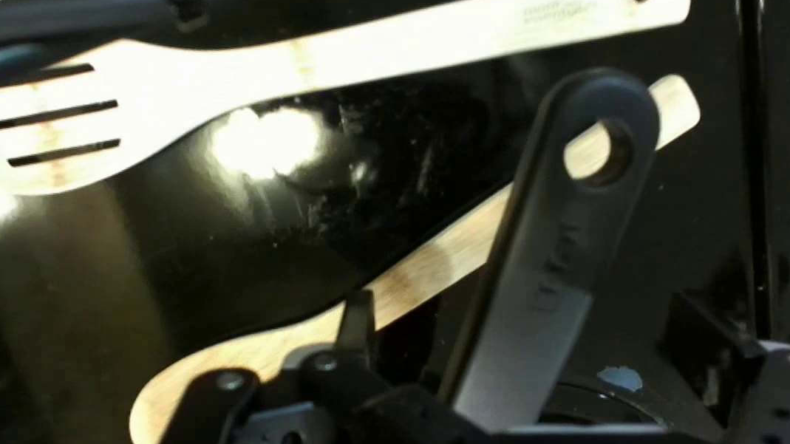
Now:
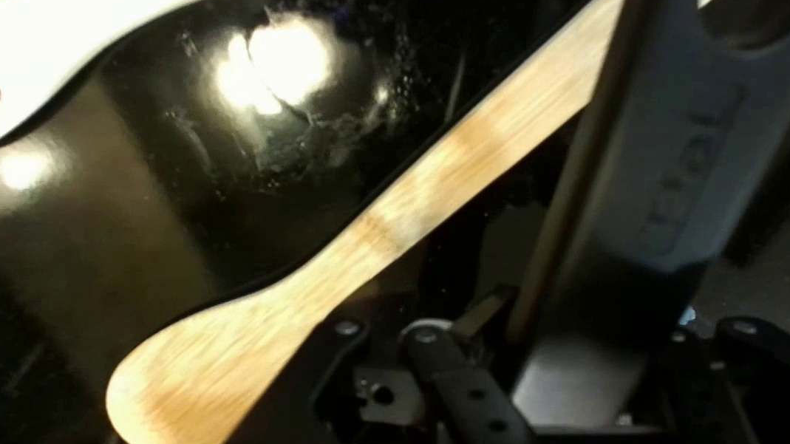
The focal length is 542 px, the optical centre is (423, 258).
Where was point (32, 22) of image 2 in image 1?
[161, 93]
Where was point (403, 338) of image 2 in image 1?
on the gripper
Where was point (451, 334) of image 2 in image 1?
on the gripper
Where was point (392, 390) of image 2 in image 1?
on the gripper
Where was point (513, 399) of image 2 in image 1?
on the gripper
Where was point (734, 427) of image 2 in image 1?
on the gripper
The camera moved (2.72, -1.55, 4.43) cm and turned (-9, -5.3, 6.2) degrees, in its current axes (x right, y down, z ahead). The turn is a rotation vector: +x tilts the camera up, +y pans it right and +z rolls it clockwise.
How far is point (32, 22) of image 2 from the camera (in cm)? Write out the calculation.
In image 1: (161, 93)
Lens distortion: small
Without the rotation = (161, 93) rotated by (9, 5.3, -6.2) degrees = (187, 32)
Disparity in x = 187 - 32 = 155 px
Pixels from centre = 187 - 423 = -236 px
Depth = (focal length * move right - pixels from centre * move ahead) / disparity = (542 * 2.72 - (-236) * 4.43) / 155 = (1474.24 - (-1045.48)) / 155 = 2519.72 / 155 = 16.3 cm
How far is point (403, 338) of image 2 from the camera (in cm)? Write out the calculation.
In image 1: it moves with the camera, so can't triangulate
Depth: about 12.1 cm
